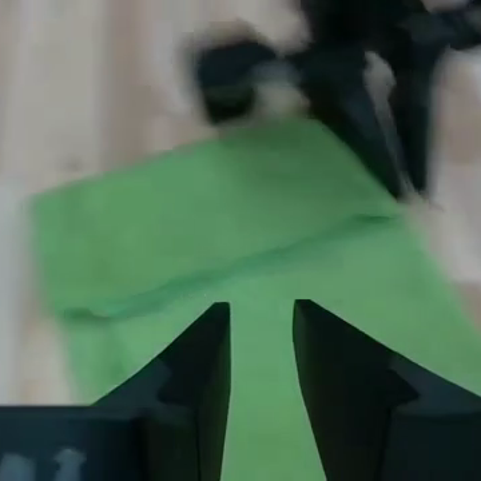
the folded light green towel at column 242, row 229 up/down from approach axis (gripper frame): 2.5 centimeters down.
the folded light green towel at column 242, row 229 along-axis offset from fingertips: 15.2 centimeters.
